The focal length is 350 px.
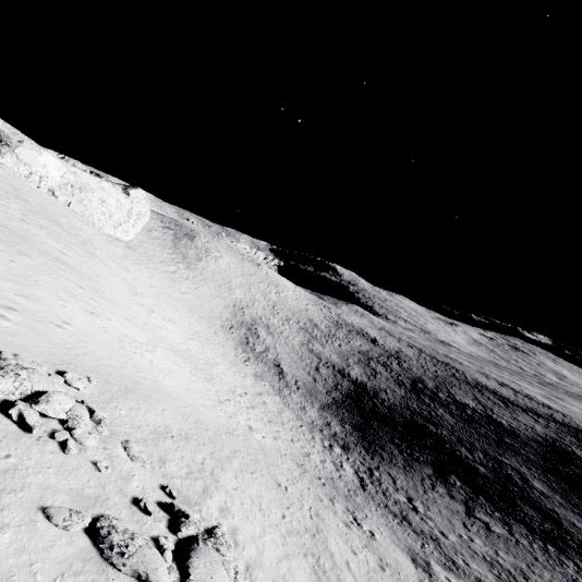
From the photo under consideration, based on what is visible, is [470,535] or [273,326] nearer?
[470,535]

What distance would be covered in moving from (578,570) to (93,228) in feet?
190

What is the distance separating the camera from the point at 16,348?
1342cm

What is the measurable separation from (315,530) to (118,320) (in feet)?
58.7

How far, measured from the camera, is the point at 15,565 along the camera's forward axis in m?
6.57

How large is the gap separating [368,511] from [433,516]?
7.38 m

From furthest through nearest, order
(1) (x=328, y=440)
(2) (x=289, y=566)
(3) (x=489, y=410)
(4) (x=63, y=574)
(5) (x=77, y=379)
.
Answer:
(3) (x=489, y=410), (1) (x=328, y=440), (5) (x=77, y=379), (2) (x=289, y=566), (4) (x=63, y=574)

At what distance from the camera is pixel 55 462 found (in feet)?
32.2

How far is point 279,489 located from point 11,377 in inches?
598

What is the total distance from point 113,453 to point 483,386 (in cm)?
8444

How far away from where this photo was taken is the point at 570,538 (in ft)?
99.4

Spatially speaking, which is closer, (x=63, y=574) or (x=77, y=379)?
(x=63, y=574)

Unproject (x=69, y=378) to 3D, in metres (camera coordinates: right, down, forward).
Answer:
(-8.85, 3.53, 14.10)

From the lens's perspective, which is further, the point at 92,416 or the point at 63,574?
the point at 92,416

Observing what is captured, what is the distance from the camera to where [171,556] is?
9173mm

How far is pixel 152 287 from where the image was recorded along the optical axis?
147 ft

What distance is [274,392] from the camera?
4376cm

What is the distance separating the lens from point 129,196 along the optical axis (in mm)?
50445

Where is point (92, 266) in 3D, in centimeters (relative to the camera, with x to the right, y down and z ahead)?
(-1706, -206, 3033)

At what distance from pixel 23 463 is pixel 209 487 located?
7.77 m

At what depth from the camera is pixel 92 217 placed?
4556 centimetres

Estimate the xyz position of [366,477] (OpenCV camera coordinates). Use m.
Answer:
(6.95, 17.14, 31.63)

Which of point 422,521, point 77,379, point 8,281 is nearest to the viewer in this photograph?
point 77,379
